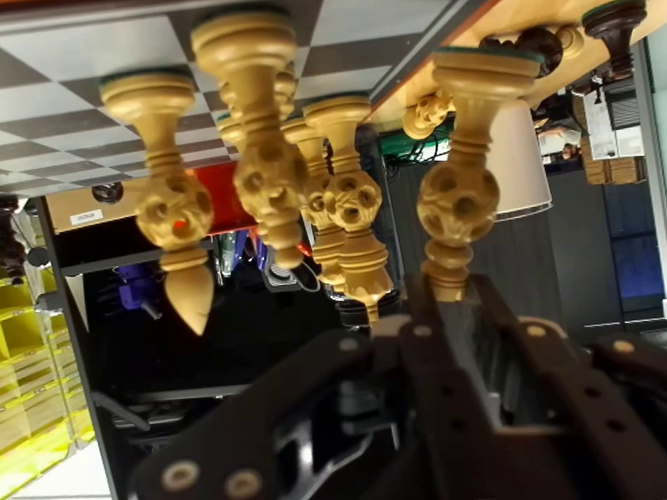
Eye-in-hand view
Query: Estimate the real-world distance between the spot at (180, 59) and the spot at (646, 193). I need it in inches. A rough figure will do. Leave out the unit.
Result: 210
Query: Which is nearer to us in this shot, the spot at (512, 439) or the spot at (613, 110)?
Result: spot at (512, 439)
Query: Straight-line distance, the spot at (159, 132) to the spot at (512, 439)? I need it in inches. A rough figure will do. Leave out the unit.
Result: 6
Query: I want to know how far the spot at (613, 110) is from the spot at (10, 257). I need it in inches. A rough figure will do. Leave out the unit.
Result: 213
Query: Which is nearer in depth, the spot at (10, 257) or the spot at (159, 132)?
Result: spot at (159, 132)
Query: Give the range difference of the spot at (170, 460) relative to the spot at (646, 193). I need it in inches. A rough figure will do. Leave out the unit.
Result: -177
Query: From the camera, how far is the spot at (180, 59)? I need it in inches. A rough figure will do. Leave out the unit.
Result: 6
